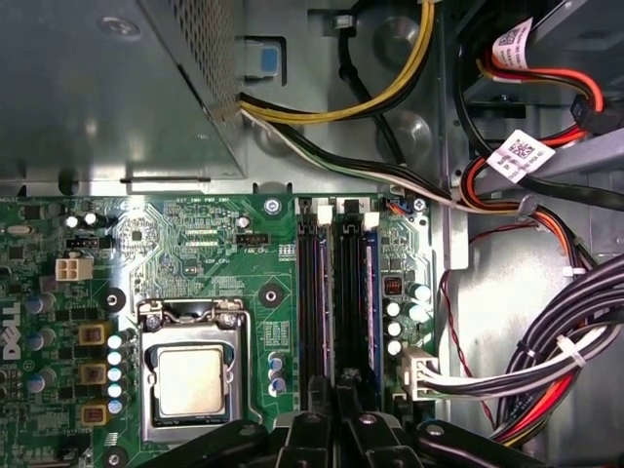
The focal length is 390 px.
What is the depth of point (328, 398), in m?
0.13
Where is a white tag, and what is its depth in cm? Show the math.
Location: (521, 155)
Edge pixels: (505, 141), (534, 170)
Span in the image = √((534 − 505)² + (170 − 141)²) = 41 px
True span ≈ 1.3 cm
Distance = focal length × true span / span in the image = 390 × 1.3 / 41 = 12.4 cm
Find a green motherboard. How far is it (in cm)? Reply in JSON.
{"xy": [139, 301], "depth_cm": 18.2}
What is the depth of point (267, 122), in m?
0.18
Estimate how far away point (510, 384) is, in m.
0.14
